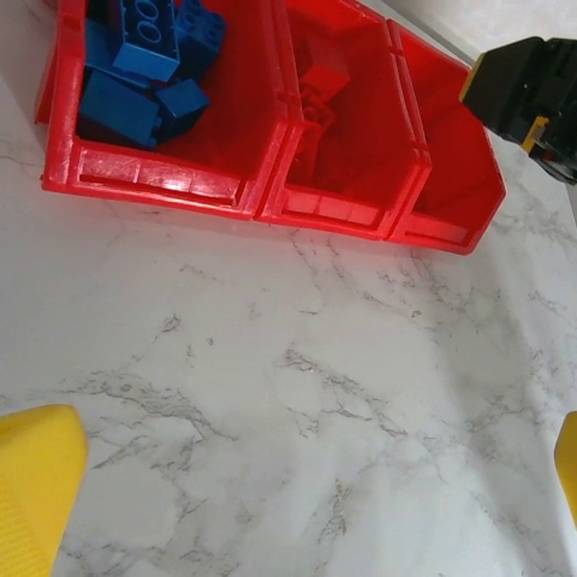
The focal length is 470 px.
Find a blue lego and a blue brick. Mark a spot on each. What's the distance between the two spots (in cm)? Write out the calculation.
Blue lego: pixel (182, 101), depth ≈ 28.7 cm
Blue brick: pixel (144, 23), depth ≈ 25.9 cm
Offset in the image plane ≈ 3.5 cm
Depth offset = 28.7 - 25.9 = 2.8 cm
Total distance = √(offset in the image plane² + depth offset²) = √(3.5² + 2.8²) = 4.5 cm
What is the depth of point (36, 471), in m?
0.078
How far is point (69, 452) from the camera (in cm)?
8.8
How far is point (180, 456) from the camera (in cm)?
25.7
